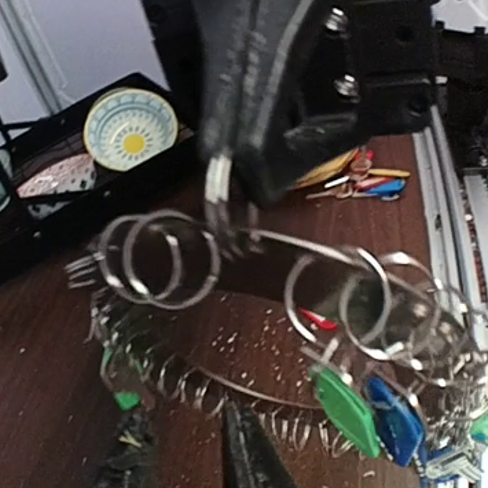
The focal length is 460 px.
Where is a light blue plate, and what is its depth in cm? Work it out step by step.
Location: (131, 127)
Endpoints: (87, 148), (167, 104)
Size in pixels = sqrt((167 - 87)^2 + (148 - 104)^2) = 91 px
Actual size: about 12.4 cm
Distance from the camera = focal length * actual size / size in pixels = 460 * 12.4 / 91 = 62.7 cm
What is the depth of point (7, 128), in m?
0.713
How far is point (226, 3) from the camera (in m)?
0.122
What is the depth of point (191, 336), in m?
0.420
